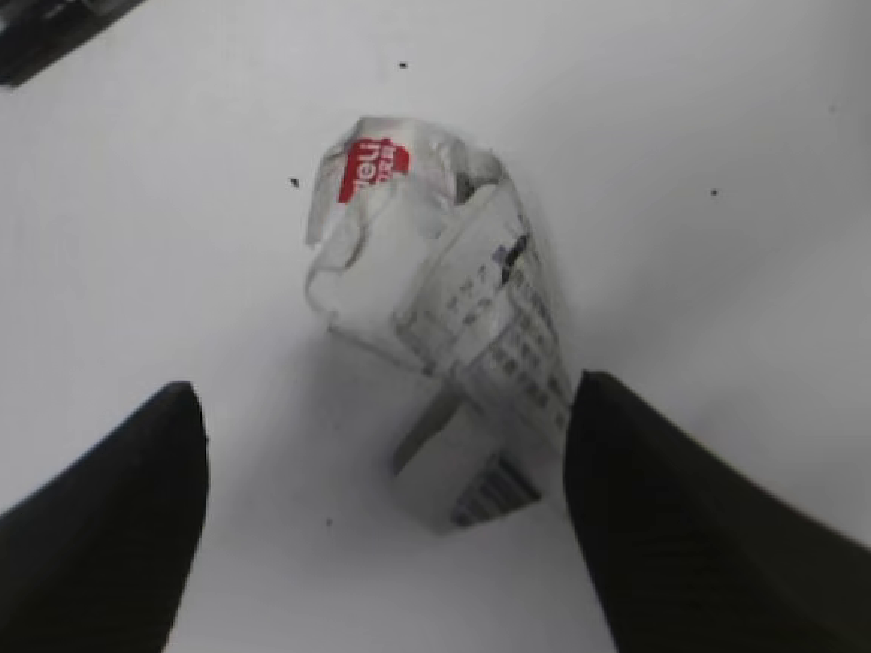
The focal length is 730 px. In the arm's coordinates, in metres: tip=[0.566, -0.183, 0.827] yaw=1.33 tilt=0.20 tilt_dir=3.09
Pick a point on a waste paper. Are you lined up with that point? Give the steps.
Waste paper: at (438, 298)
Where the gripper would land: (392, 347)
Error right in the image ~ 0.010 m
Error up in the image ~ 0.013 m
Image right, in the arm's axes = (cos(yaw), sin(yaw)) = (cos(1.33), sin(1.33)) = (0.238, 0.971)
Image up, in the arm's axes = (-sin(yaw), cos(yaw)) = (-0.971, 0.238)
Move = error right * image right + error up * image up = 0.010 * (0.238, 0.971) + 0.013 * (-0.971, 0.238) = (-0.010, 0.013) m
Goal = tip + move = (0.566, -0.183) + (-0.010, 0.013) = (0.556, -0.170) m
Distance to move = sqrt((-0.010)**2 + 0.013**2) = 0.016 m
Lined up (within 0.02 m)? 0.016 < 0.02, so yes
